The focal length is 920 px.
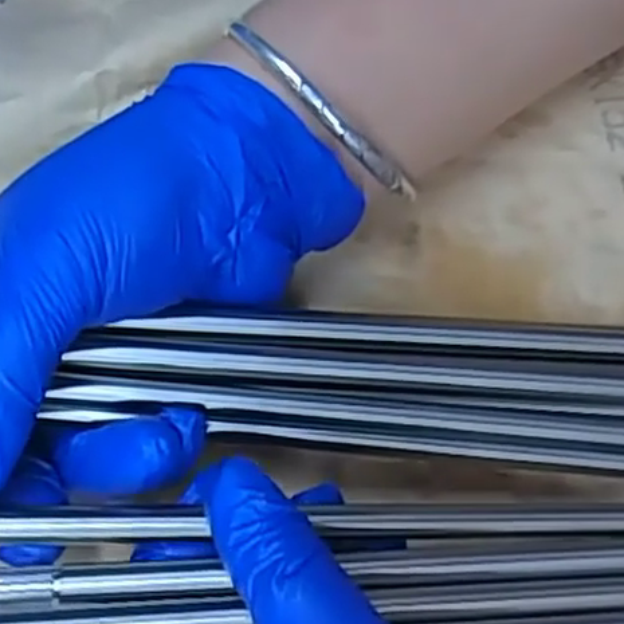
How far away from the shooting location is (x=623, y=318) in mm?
273

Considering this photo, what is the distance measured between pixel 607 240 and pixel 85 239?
0.527 ft

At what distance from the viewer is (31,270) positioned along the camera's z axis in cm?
18.3

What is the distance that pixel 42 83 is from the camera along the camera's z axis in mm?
259

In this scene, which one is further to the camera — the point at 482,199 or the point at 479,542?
the point at 482,199

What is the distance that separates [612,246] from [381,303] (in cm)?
7.1

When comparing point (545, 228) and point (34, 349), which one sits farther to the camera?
point (545, 228)

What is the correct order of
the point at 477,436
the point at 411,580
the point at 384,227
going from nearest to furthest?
1. the point at 411,580
2. the point at 477,436
3. the point at 384,227

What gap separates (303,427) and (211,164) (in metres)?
0.07

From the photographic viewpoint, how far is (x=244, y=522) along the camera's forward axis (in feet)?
0.61

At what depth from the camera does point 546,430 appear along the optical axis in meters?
0.24

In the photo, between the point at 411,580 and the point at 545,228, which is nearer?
the point at 411,580

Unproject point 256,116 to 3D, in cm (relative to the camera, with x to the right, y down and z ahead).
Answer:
(-1.3, -4.6, 21.1)

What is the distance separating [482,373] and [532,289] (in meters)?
0.05

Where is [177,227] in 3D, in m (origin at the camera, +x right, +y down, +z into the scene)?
(-0.030, -0.019, 0.201)

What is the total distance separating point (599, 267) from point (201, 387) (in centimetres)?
13.0

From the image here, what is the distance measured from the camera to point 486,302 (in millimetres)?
270

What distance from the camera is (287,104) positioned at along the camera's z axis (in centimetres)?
21.5

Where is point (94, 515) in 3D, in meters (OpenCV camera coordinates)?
(-0.045, 0.042, 0.192)

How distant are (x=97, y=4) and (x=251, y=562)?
0.19 m

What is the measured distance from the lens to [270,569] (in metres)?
0.18

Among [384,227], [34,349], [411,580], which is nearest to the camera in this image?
[34,349]

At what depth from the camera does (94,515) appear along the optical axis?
7.54 inches
